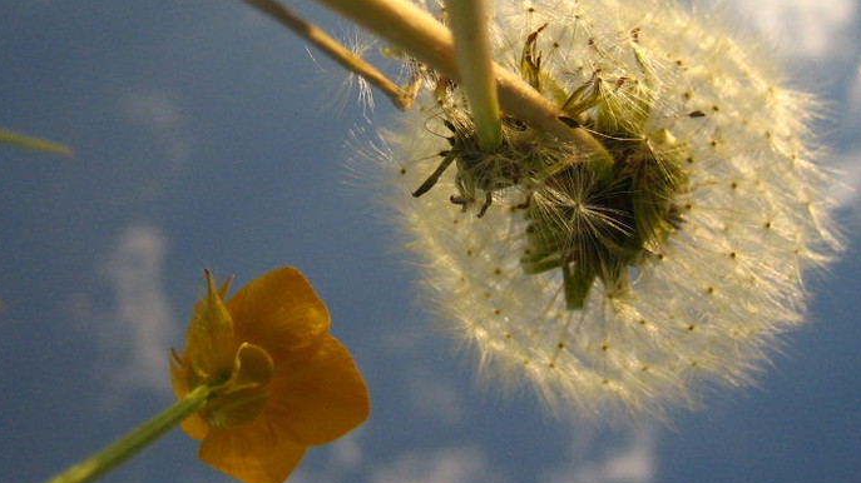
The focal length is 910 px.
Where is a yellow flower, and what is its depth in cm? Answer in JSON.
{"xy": [267, 377], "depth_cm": 9.2}
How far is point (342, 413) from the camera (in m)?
0.097
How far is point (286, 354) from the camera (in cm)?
9.7
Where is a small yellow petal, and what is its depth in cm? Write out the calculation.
Pixel: (252, 454)
Endpoints: (201, 447), (300, 461)
Size in pixels = √((300 − 201)² + (461 − 447)²) = 100 px
True size ≈ 1.0 cm
Depth = focal length × true size ÷ size in pixels = 910 × 1.0 ÷ 100 = 9.1 cm
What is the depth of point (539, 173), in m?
0.133
